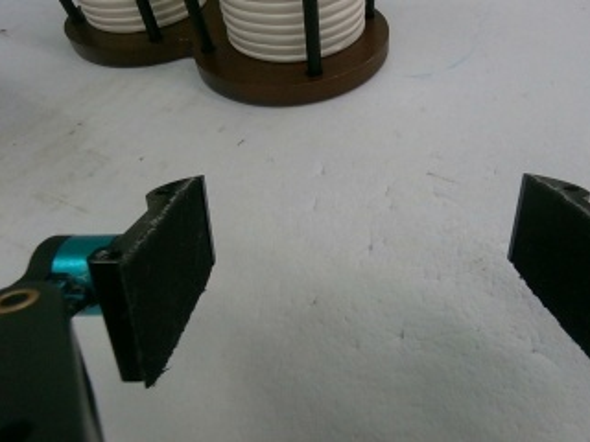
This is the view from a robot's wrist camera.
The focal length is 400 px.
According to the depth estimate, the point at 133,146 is 191 mm from the camera.
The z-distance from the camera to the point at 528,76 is 189 mm.
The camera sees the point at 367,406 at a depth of 106 mm.
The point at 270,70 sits 197 mm from the camera.
